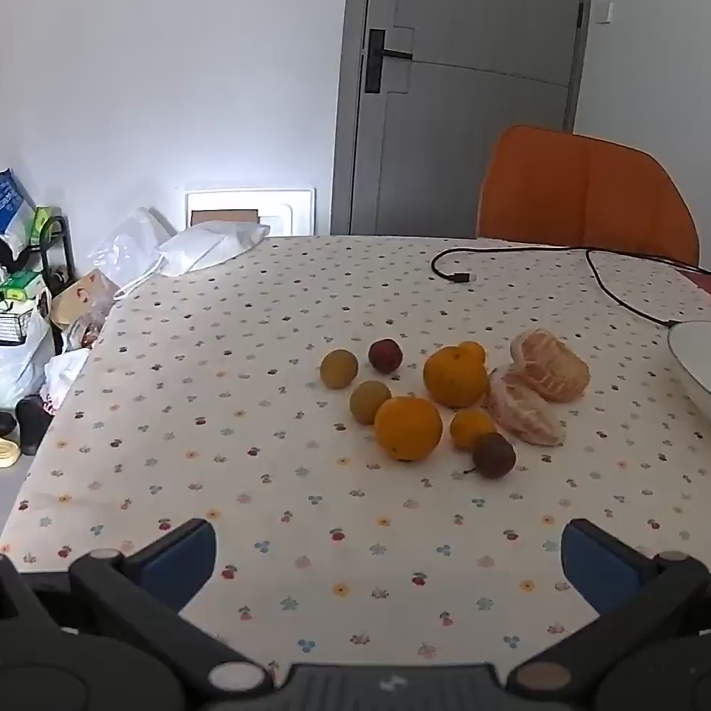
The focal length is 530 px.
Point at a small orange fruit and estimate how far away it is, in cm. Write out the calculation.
Location: (469, 425)
Endpoints: (452, 439), (487, 413)
Size in the image = √((487 − 452)² + (439 − 413)²) = 44 px
Real size ≈ 2.7 cm
Depth = focal length × real size ÷ size in the image = 530 × 2.7 ÷ 44 = 32.5 cm
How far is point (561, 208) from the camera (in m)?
0.882
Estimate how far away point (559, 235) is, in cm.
89.4
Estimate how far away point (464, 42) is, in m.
1.502
